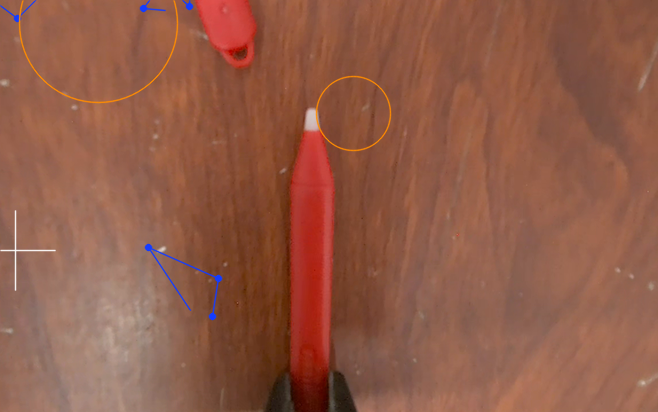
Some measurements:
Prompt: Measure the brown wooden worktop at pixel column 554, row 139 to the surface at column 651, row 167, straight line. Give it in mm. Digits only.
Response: 28

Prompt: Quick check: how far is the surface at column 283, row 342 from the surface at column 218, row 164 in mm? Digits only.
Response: 42

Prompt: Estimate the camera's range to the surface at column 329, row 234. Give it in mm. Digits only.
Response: 81

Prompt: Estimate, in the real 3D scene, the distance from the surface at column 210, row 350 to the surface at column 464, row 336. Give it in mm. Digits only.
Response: 62

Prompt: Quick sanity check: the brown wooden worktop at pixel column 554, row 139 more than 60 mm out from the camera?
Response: yes

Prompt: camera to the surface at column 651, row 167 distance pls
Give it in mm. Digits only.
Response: 95

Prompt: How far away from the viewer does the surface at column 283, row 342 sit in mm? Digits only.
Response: 93

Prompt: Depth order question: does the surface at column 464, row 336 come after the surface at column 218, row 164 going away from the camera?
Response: yes

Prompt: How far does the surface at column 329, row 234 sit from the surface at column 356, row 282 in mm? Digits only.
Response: 16

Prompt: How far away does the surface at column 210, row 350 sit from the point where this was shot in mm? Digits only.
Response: 90

